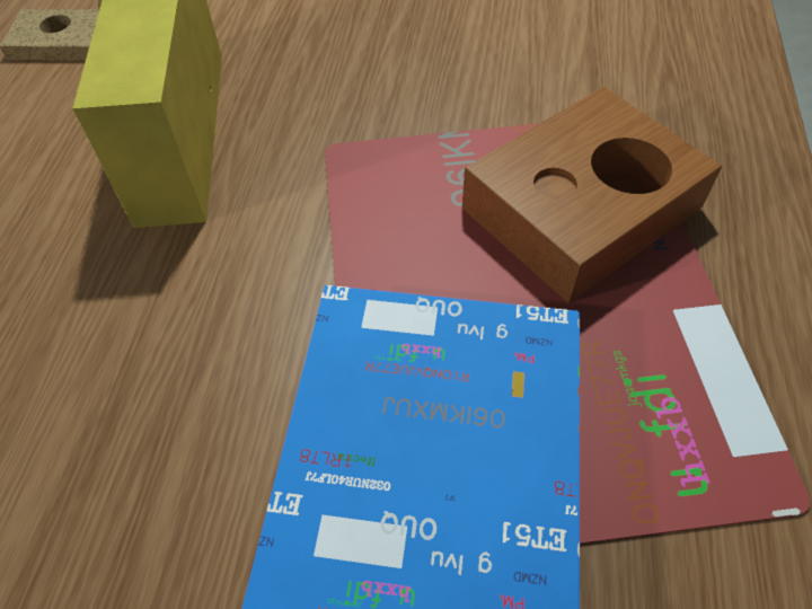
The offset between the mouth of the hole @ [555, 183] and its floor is 4 millimeters.
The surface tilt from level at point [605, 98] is 0 deg.
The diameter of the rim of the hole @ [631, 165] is 45 millimeters.
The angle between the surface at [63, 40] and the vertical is 89 deg.
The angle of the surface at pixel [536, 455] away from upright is 90 deg.
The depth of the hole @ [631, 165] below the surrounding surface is 31 millimeters.
